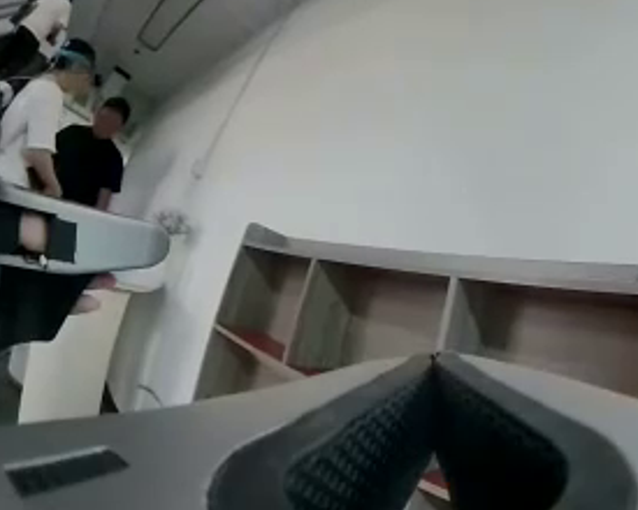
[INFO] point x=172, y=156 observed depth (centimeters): 243
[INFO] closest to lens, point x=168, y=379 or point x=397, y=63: point x=397, y=63
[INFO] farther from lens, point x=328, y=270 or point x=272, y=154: point x=272, y=154
